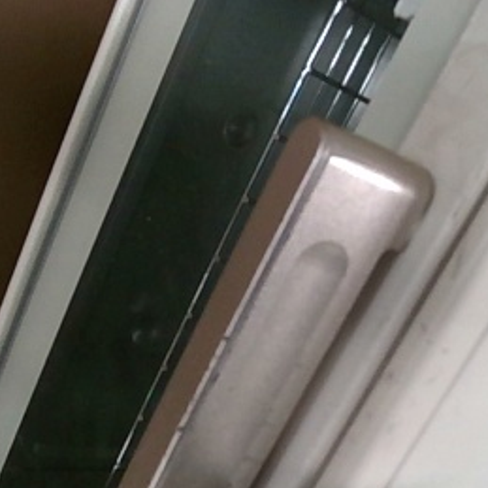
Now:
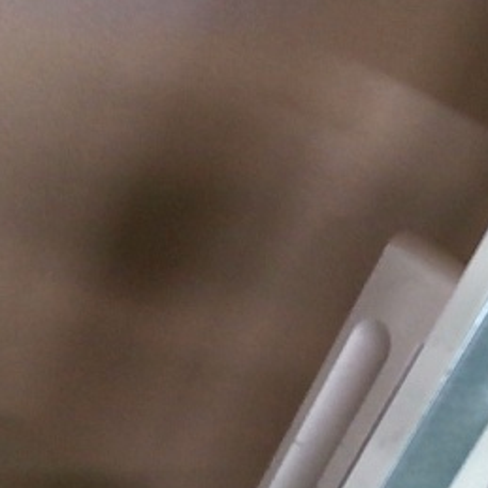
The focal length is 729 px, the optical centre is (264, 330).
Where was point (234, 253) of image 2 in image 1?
out of view
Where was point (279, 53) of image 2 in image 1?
out of view
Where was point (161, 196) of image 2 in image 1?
out of view
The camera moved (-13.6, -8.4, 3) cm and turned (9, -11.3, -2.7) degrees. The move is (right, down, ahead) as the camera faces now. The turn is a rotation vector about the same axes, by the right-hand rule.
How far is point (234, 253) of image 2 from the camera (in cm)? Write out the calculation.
In image 1: out of view, so can't triangulate
Depth ≈ 19.0 cm
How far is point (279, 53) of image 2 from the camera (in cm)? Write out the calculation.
In image 1: out of view, so can't triangulate
Depth ≈ 17.2 cm
